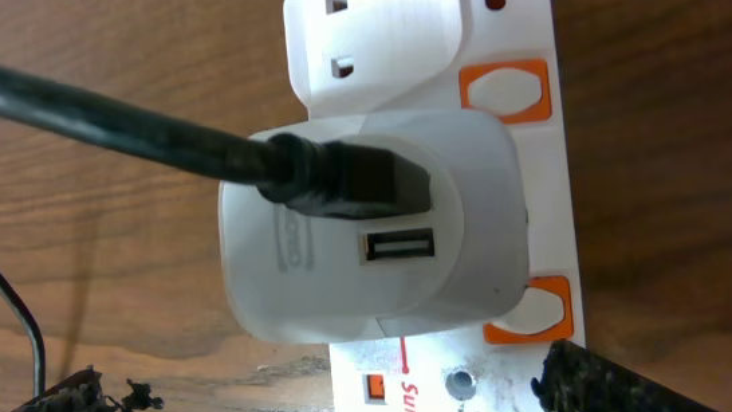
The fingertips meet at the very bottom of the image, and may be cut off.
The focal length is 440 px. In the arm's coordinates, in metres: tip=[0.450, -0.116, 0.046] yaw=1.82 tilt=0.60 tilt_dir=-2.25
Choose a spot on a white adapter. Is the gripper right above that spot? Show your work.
White adapter: pixel (333, 279)
Spot straight below the gripper: (351, 362)
Error right in the picture: about 0.008 m, ignoring height (the point only appears left of the landing spot because of the viewpoint)
Error up in the picture: about 0.026 m
Picture right, in the arm's axes = (cos(yaw), sin(yaw)) = (cos(1.82), sin(1.82)) = (-0.247, 0.969)
Picture up, in the arm's axes = (-sin(yaw), cos(yaw)) = (-0.969, -0.247)
Move = error right * picture right + error up * picture up = 0.008 * (-0.247, 0.969) + 0.026 * (-0.969, -0.247) = (-0.027, 0.001) m
New position = tip + move = (0.450, -0.116) + (-0.027, 0.001) = (0.423, -0.115) m
Distance to move = sqrt((-0.027)^2 + 0.001^2) = 0.027 m
Lined up (within 0.02 m)? 0.027 >= 0.02, so no
